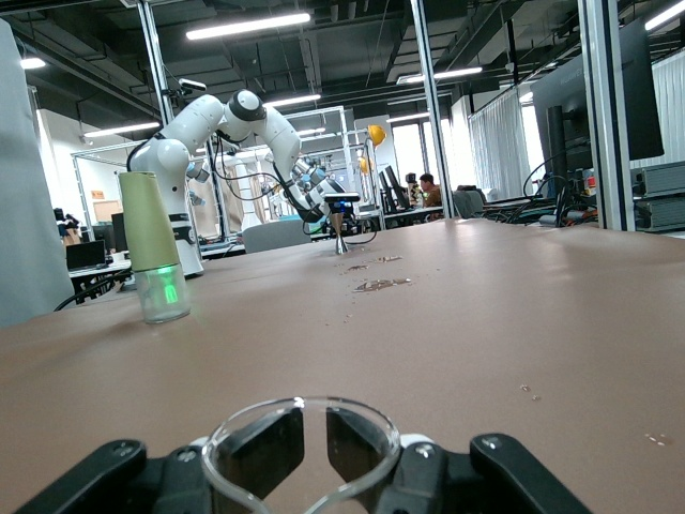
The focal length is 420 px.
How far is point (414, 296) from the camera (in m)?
0.541
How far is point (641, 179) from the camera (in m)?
0.755
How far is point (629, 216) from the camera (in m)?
0.689
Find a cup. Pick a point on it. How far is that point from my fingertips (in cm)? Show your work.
Where the fingertips would meet: pixel (317, 409), depth ≈ 16.4 cm
Cup: pixel (293, 455), depth ≈ 13.7 cm
Ahead = object depth - fingertip depth = 13.7 - 16.4 = -2.7 cm
Right of the fingertips ≈ -0.6 cm
Down from the fingertips ≈ 0.6 cm
Total distance = √(ahead² + right² + down²) = √((-2.7)² + (-0.6)² + 0.6²) = 2.8 cm
